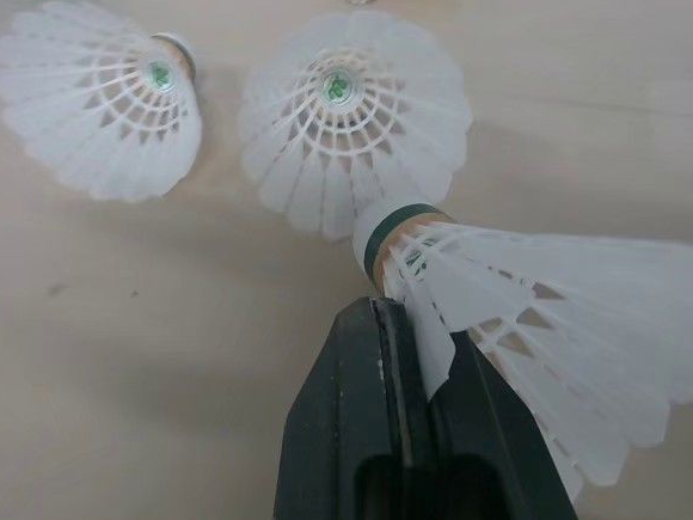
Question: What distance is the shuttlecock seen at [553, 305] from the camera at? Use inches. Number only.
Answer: 3.3

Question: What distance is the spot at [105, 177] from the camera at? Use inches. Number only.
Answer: 6.0

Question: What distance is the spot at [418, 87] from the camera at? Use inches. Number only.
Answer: 5.7

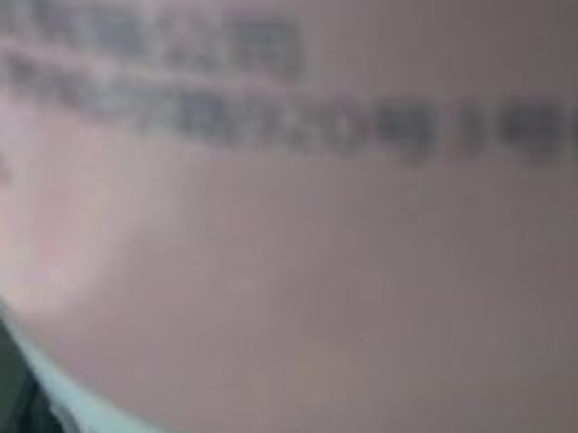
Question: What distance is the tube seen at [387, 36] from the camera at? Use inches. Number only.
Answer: 1.7

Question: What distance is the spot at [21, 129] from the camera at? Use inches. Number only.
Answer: 2.2

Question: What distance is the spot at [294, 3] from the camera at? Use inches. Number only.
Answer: 1.7

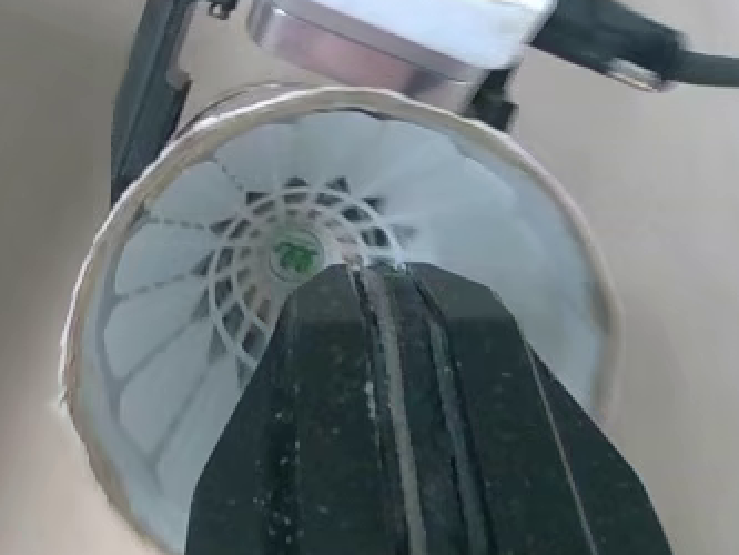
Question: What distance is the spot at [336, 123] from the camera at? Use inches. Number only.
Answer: 5.0

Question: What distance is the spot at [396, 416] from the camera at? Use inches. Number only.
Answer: 2.6

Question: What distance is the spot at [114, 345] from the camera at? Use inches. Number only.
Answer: 4.7

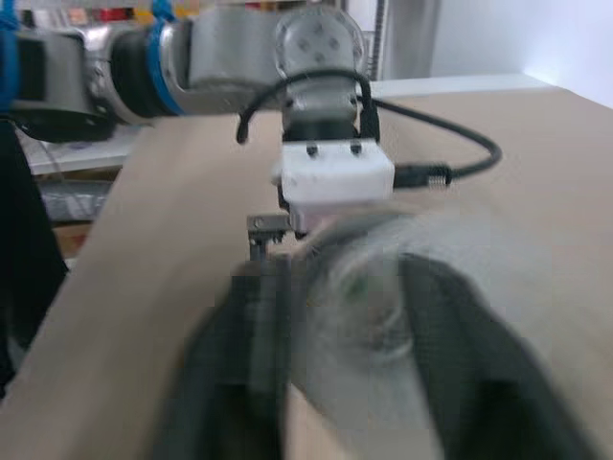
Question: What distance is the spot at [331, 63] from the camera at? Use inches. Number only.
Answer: 8.6

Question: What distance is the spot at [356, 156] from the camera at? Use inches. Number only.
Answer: 6.7

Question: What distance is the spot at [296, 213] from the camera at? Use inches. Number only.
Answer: 6.7

